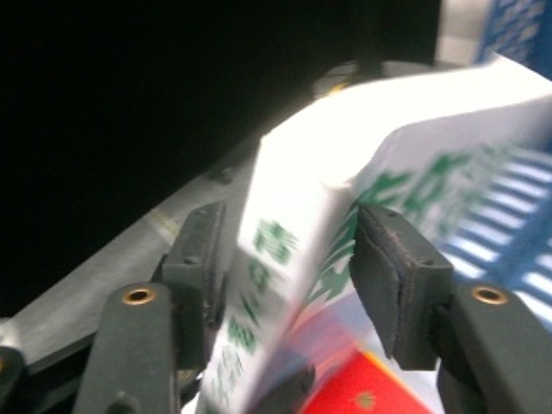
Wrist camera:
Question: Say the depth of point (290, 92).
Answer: 148.3 cm.

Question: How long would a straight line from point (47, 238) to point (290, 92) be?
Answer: 100.0 cm

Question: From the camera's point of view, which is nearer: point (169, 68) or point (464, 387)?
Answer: Point (464, 387), I think.

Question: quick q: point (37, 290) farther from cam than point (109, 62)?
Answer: Yes.

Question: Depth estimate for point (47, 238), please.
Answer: About 104.4 cm from the camera.

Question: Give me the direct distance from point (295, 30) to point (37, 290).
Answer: Roughly 121.2 cm.

